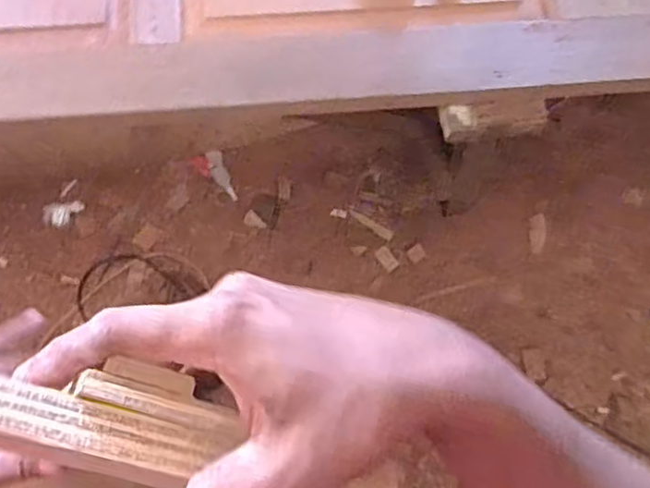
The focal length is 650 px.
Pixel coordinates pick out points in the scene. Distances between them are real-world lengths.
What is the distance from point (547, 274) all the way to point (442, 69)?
94.5cm

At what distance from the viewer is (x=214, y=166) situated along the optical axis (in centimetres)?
168.3

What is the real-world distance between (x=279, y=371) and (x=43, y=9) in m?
0.814

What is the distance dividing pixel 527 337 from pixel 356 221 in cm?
50.9

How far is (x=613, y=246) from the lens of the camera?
1.683m

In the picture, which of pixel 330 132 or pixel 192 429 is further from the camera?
pixel 330 132

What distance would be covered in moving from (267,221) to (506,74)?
92.8cm

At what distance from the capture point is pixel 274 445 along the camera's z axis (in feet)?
0.765

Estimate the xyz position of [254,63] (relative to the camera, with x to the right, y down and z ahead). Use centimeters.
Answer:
(-9.7, -24.5, 86.2)

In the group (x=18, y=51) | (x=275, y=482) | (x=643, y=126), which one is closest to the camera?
(x=275, y=482)

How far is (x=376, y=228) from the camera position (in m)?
1.683

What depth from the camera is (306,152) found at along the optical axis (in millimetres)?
1684

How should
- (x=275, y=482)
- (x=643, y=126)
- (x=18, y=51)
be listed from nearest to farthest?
1. (x=275, y=482)
2. (x=18, y=51)
3. (x=643, y=126)

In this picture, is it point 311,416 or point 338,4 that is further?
point 338,4

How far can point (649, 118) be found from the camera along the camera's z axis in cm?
165.2

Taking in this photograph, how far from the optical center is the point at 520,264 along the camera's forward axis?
169.8 centimetres

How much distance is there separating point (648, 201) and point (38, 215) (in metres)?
1.544

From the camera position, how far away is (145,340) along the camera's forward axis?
237 millimetres

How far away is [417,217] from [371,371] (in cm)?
146.6

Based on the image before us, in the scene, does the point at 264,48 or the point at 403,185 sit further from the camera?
the point at 403,185

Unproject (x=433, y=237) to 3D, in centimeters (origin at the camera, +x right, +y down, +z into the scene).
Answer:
(27.1, -2.0, 169.3)

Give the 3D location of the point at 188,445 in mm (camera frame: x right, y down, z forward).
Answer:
(-52, 74, 250)

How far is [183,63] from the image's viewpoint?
0.843 meters
